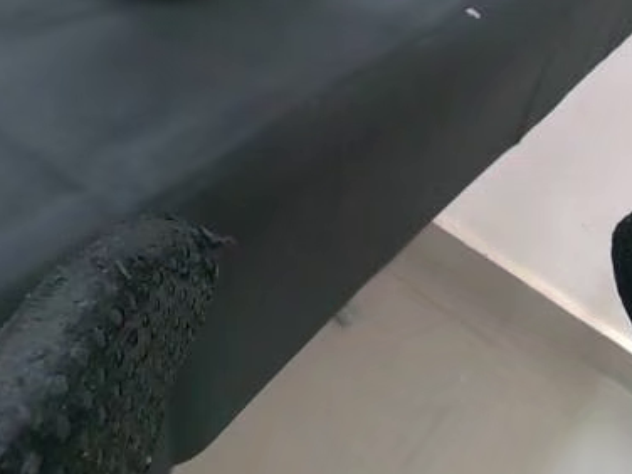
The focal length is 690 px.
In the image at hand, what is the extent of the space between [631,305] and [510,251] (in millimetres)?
953

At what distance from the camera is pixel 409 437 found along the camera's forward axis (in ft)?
2.86

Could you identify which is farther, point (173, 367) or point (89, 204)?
point (89, 204)

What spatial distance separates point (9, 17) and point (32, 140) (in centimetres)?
5.2

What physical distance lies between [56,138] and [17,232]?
0.03 m

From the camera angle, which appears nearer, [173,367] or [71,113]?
[173,367]

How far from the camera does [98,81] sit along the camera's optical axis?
180 millimetres

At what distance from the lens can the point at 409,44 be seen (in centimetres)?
22.7

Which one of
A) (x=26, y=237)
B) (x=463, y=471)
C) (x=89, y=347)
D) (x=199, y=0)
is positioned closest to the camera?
(x=89, y=347)

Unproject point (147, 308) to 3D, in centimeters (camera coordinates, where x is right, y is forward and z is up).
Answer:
(-1.9, 7.8, -0.8)

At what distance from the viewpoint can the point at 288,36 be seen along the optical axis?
21.2cm

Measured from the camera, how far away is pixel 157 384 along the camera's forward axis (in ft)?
0.27

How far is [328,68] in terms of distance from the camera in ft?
0.68

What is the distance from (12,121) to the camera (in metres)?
0.17

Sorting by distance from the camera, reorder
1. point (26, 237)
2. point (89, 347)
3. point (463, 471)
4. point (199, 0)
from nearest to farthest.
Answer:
point (89, 347) → point (26, 237) → point (199, 0) → point (463, 471)

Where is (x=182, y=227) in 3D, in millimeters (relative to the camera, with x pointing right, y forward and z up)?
(-18, 92, 1)

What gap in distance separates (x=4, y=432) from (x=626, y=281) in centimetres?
7.9

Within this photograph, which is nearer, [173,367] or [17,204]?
[173,367]

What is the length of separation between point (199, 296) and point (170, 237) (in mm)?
12

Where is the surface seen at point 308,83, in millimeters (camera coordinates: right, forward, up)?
(-2, 199, 45)

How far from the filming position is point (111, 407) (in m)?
0.07

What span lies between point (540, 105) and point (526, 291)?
71.7cm

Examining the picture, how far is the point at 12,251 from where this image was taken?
0.14 meters
